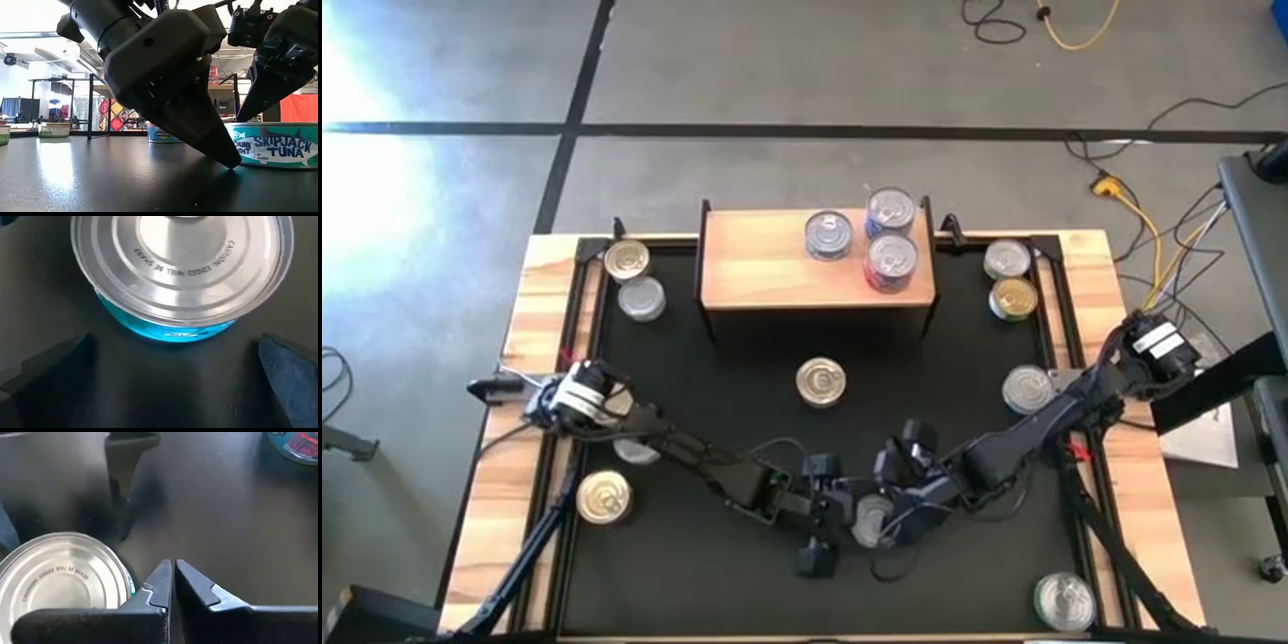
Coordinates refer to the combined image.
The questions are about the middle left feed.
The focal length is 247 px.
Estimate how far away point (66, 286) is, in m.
0.110
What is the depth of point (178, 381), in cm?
9.9
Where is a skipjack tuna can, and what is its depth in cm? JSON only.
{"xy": [184, 247], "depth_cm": 8.3}
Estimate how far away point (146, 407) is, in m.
0.096
